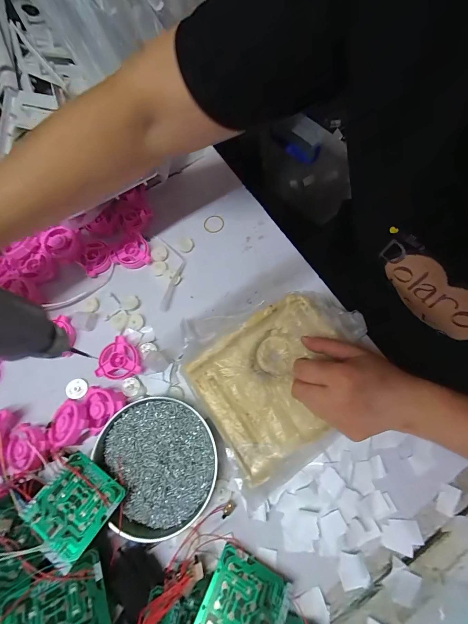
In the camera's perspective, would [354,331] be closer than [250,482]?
No

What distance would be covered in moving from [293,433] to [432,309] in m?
0.19

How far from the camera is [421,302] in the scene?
0.886 feet

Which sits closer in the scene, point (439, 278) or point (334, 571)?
point (439, 278)

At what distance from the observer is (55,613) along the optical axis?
0.23 metres

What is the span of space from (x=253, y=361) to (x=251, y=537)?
0.606ft

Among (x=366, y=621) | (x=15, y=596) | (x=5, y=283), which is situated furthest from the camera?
(x=5, y=283)

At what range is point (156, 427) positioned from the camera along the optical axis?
312 mm

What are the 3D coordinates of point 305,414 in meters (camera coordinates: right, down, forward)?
(0.079, 0.114, 0.303)

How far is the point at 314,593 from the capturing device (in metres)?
0.28

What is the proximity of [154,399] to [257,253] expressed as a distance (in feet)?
0.79

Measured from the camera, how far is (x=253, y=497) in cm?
28.3

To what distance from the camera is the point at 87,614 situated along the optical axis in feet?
0.76

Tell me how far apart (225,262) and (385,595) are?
40.3cm

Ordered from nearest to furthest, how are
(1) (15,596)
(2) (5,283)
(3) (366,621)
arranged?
(1) (15,596), (3) (366,621), (2) (5,283)

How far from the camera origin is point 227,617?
0.25 metres

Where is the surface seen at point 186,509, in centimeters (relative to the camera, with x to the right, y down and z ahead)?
(-5.0, 21.0, 28.9)

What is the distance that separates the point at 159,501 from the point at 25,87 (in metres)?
0.56

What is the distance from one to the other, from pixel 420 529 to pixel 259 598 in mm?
181

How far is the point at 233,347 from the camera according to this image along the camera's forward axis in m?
0.33

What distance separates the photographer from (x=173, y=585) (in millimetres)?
253

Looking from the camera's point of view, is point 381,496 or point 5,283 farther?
point 5,283

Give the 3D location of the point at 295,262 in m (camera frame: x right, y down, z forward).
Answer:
(0.088, -0.071, 0.387)
